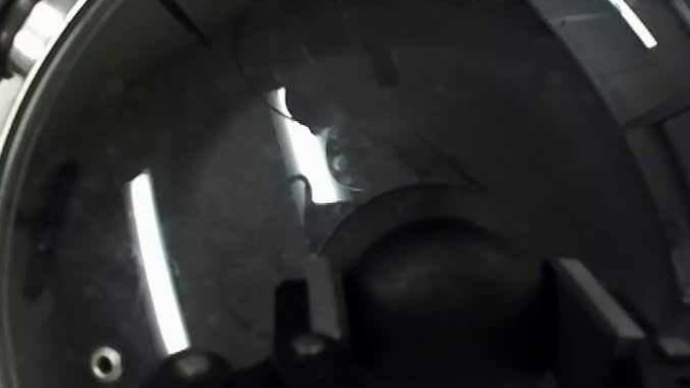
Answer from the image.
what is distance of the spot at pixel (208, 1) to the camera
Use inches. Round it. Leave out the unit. 8
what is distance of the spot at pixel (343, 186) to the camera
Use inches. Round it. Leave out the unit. 8
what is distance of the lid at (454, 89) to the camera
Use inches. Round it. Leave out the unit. 9
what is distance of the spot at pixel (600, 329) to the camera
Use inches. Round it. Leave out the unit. 6
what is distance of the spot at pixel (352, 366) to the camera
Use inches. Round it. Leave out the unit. 5
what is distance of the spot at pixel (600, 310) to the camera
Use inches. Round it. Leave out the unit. 6
